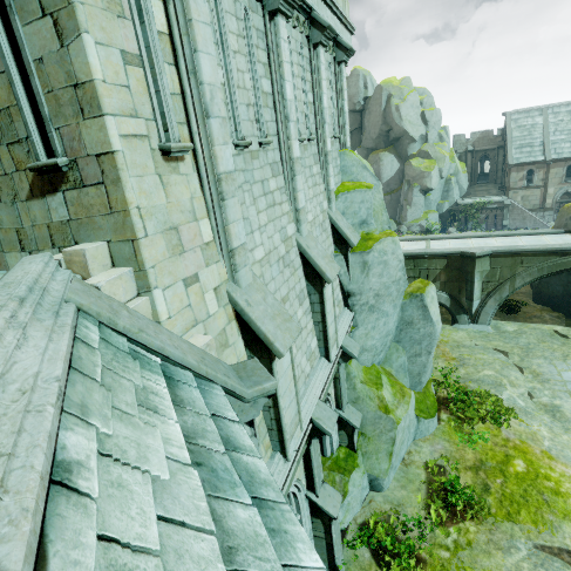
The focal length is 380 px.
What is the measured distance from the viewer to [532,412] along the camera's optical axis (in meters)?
16.0

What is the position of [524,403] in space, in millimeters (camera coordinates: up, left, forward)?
(-5191, -10350, 16627)

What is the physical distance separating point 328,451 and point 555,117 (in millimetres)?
53349

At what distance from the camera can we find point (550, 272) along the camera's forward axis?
69.9 ft

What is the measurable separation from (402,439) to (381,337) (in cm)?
352

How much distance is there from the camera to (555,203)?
4775 cm

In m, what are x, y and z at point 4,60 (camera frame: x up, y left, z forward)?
(2.37, 2.98, 3.92)

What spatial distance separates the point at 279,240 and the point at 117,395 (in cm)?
582

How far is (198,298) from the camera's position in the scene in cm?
509

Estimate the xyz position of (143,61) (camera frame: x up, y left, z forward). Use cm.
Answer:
(253, 162, 429)

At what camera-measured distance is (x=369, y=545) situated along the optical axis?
10846mm

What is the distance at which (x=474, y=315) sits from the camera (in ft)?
77.3

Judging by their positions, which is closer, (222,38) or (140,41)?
(140,41)

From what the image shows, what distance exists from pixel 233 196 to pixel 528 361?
20.0 meters

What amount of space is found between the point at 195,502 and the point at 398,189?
179ft

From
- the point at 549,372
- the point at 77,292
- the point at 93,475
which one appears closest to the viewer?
the point at 93,475

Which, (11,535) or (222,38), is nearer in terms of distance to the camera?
(11,535)

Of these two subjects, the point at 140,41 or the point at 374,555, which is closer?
the point at 140,41

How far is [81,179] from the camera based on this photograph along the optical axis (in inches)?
165

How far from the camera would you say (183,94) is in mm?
4990

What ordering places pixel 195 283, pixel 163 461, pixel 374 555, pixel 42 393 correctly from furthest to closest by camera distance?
1. pixel 374 555
2. pixel 195 283
3. pixel 163 461
4. pixel 42 393

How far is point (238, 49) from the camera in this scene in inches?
257

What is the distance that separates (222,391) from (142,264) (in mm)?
1696
